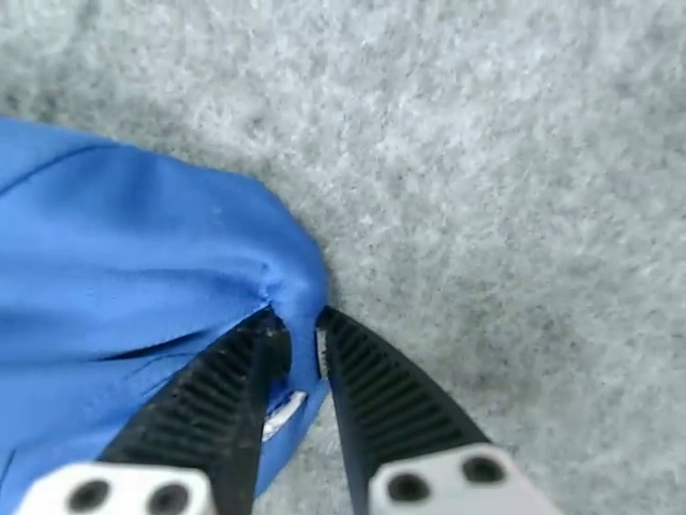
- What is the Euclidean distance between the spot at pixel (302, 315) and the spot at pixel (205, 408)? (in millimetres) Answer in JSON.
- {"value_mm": 31}
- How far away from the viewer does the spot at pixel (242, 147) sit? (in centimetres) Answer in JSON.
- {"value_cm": 10.9}
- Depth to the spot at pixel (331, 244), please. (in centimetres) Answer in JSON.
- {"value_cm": 11.5}
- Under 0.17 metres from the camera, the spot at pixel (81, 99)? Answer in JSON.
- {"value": true}
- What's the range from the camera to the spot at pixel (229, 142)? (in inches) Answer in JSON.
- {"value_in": 4.3}
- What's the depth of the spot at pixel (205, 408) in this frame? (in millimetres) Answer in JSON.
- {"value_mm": 92}
